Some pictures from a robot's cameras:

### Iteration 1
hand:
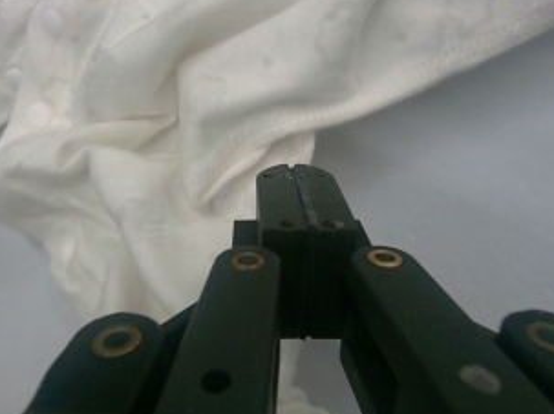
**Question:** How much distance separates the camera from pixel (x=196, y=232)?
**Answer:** 12.5 centimeters

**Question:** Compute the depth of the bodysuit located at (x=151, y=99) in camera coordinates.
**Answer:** 14.9 centimeters

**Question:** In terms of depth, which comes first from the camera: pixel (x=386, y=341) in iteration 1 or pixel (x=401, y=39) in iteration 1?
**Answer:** pixel (x=386, y=341) in iteration 1

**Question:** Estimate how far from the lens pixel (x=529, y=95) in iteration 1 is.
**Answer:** 12.2 centimeters


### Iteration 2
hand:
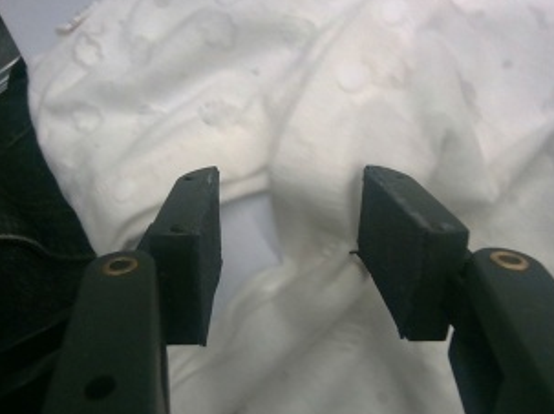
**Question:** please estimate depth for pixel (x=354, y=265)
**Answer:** 11.7 centimeters

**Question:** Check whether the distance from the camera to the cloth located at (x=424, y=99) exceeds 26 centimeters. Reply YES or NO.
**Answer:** NO


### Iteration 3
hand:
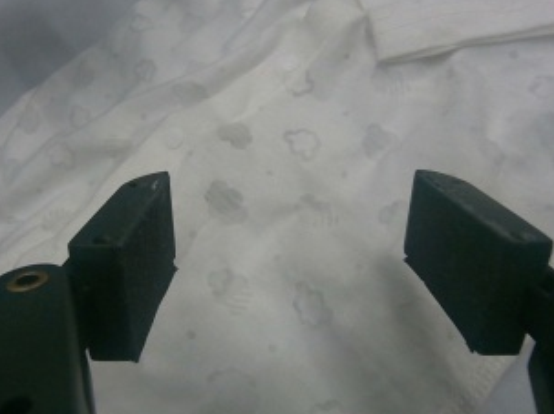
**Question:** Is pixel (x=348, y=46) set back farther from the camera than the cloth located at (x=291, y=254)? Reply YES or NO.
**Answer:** YES

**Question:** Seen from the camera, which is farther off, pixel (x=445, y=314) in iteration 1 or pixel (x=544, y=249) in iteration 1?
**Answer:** pixel (x=544, y=249) in iteration 1

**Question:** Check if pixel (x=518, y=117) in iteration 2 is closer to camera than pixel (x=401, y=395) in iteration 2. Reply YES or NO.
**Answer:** NO


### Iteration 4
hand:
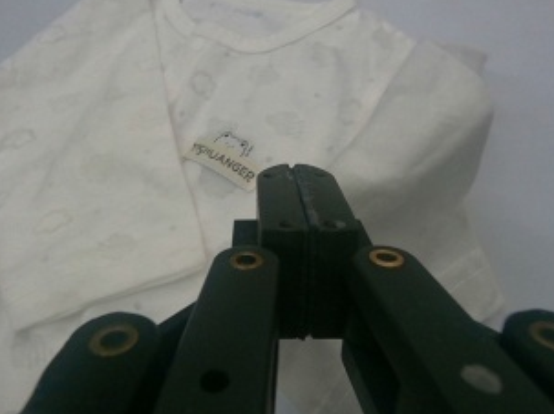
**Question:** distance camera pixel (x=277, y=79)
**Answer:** 20.6 centimeters


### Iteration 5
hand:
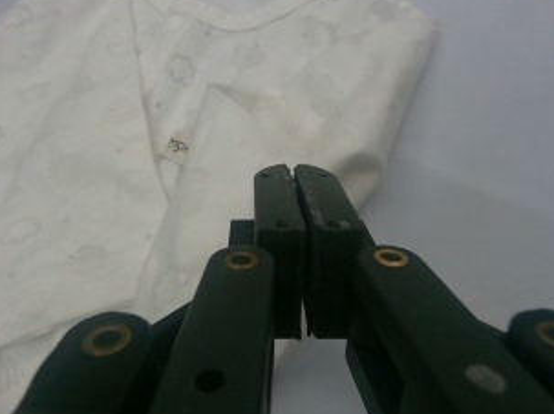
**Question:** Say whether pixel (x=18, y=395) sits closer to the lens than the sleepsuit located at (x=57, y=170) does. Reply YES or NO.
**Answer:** YES


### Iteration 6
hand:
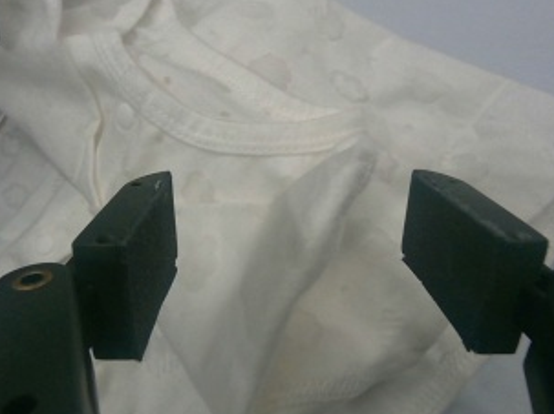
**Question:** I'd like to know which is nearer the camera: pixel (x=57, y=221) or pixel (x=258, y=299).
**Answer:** pixel (x=258, y=299)

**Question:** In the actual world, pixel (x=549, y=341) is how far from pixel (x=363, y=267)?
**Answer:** 6.9 centimeters

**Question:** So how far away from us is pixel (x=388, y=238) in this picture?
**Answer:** 13.5 centimeters

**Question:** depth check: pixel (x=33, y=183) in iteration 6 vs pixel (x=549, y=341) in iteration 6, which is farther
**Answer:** pixel (x=33, y=183) in iteration 6

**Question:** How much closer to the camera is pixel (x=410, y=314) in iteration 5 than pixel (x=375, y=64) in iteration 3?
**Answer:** 11.4 centimeters

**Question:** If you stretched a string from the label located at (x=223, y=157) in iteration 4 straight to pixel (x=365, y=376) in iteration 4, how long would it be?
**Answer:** 13.3 centimeters

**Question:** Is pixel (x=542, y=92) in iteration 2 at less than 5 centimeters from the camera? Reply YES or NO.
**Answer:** NO

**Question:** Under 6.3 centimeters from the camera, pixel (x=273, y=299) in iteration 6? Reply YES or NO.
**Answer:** NO

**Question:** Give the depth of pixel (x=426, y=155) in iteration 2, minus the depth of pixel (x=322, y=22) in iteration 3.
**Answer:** -7.3 centimeters

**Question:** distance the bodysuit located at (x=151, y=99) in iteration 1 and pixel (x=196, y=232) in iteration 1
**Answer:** 5.9 centimeters

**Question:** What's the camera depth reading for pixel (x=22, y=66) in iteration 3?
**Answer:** 25.3 centimeters

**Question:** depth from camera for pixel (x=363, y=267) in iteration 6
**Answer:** 13.4 centimeters

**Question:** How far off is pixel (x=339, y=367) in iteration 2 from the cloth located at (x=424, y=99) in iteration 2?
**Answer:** 7.8 centimeters

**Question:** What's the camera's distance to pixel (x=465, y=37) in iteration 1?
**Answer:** 11.1 centimeters

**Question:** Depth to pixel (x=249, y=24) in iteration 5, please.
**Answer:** 19.1 centimeters

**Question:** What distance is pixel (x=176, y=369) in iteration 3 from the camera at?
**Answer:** 13.4 centimeters

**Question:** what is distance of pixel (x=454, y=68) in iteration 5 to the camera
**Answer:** 16.2 centimeters

